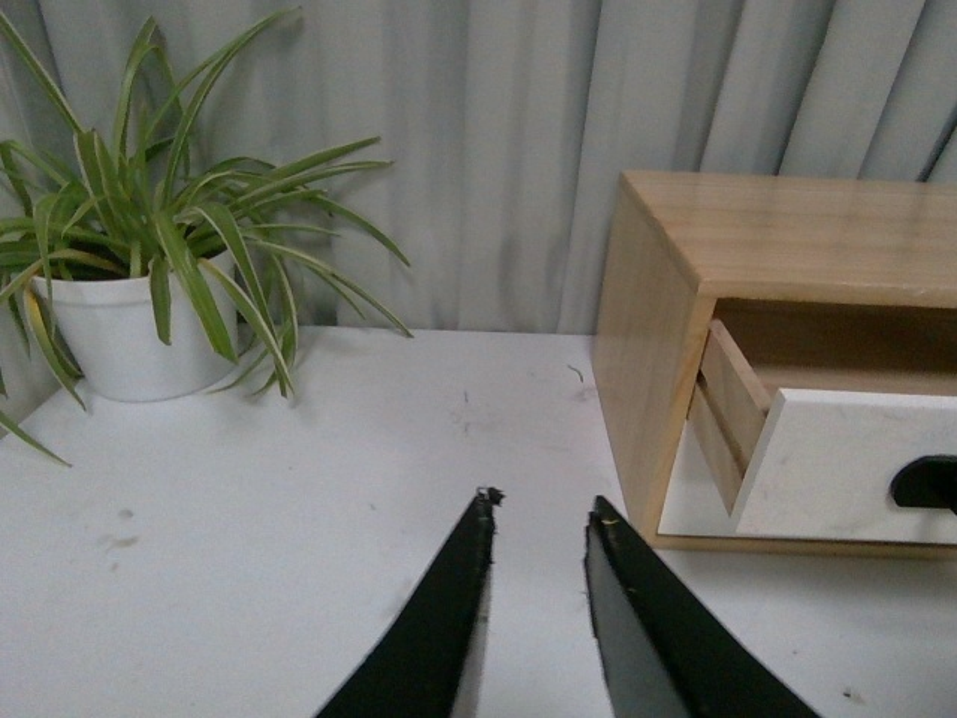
Operator: Is the drawer at (839,455) less than 6 inches from the gripper's fingertips?
Robot: No
